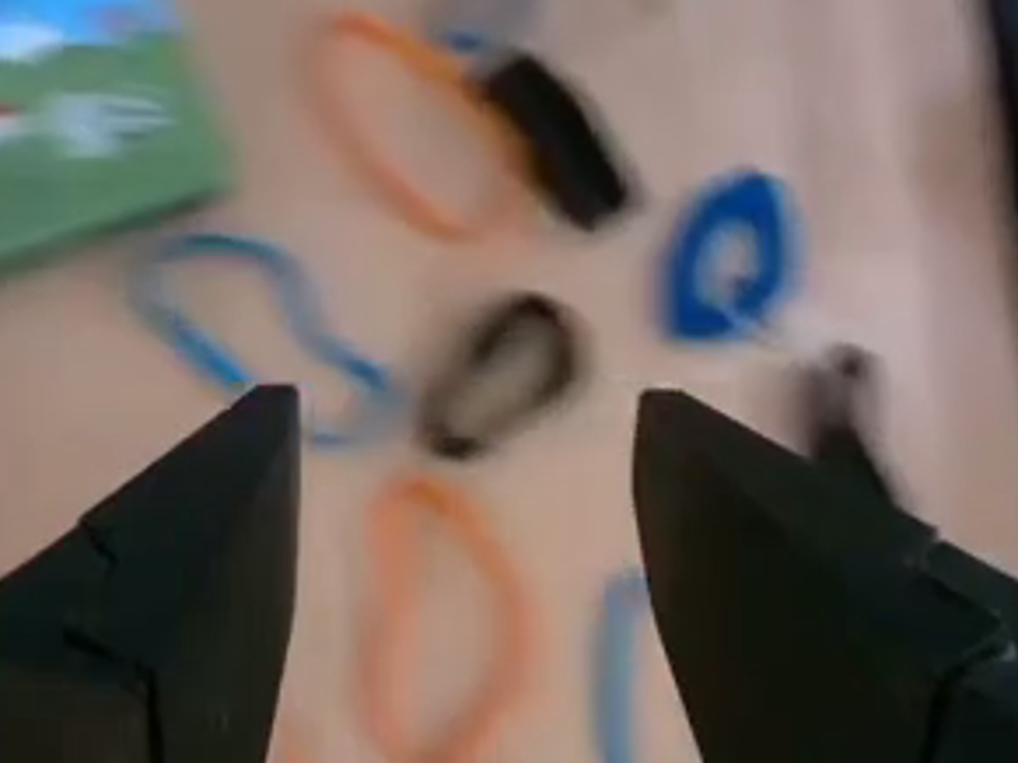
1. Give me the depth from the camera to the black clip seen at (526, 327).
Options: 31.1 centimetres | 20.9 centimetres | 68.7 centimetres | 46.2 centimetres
31.1 centimetres
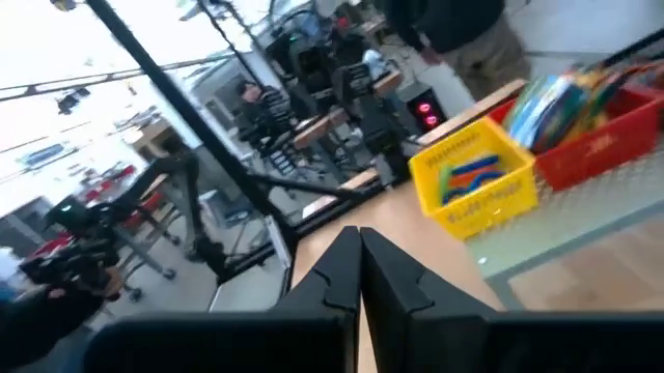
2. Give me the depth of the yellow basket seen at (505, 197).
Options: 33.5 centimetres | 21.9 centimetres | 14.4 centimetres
33.5 centimetres
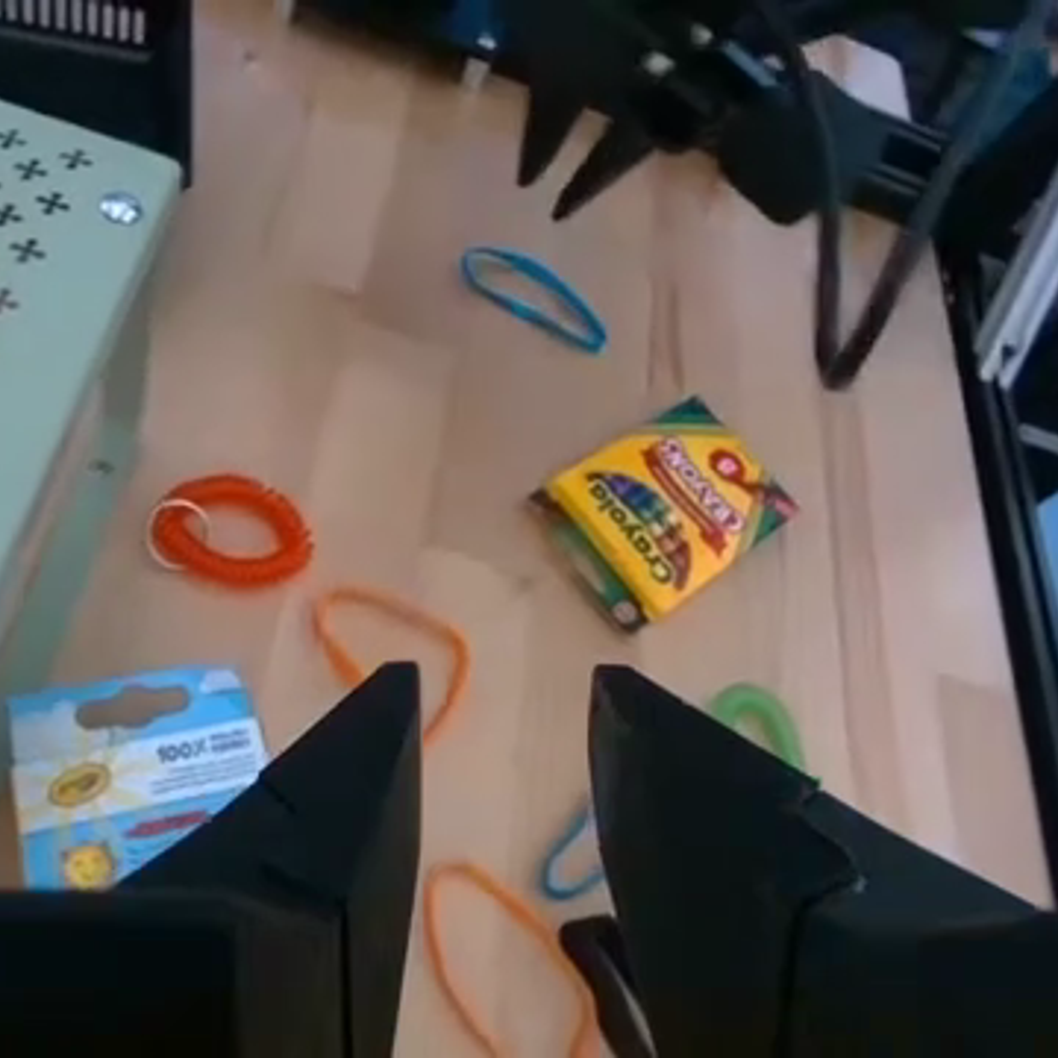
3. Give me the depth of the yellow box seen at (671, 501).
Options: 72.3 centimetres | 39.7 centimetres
39.7 centimetres
